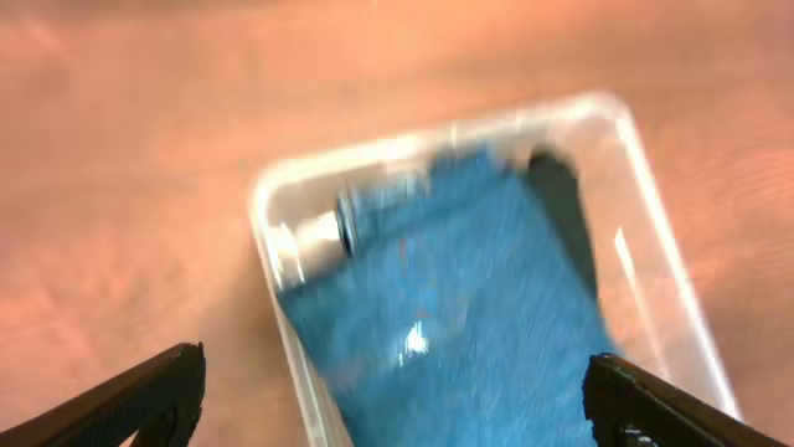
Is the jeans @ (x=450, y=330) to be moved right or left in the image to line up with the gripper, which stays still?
Left

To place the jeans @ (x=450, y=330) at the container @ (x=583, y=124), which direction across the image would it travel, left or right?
Right

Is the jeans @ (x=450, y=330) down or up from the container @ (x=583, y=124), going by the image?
Down

